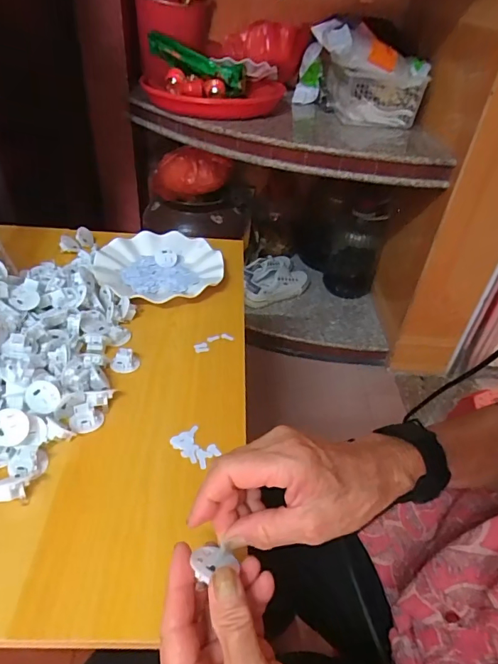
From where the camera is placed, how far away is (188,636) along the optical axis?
26.1 cm

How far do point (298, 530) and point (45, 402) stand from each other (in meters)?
0.28

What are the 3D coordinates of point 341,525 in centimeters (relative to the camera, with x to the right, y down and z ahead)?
(5.8, 12.2, 28.0)

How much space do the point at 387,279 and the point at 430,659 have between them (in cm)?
115.0

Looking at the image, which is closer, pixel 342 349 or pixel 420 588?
pixel 420 588

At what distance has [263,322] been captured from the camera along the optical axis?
4.301ft

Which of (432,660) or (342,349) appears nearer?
(432,660)

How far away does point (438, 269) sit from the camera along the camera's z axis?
1.05m

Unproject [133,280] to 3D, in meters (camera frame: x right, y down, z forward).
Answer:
(-0.166, -0.074, 0.637)

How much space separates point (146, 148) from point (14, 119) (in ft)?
1.41

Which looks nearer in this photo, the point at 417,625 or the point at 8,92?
the point at 417,625

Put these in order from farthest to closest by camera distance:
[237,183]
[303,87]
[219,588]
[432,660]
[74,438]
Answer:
[237,183] > [303,87] > [74,438] > [432,660] > [219,588]

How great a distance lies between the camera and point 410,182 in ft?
3.14

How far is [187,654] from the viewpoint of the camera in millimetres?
255

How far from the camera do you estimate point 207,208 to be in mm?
1272

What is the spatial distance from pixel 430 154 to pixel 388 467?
0.84 m

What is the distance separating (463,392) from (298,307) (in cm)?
53.7

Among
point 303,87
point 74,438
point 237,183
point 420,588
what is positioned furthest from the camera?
point 237,183

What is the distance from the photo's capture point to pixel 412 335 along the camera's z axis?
118.2cm

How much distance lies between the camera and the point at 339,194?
1.32 meters

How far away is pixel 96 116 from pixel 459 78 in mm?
946

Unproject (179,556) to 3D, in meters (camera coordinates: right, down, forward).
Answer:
(-0.045, 0.144, 0.286)

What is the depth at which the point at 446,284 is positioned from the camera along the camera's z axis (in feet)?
3.53
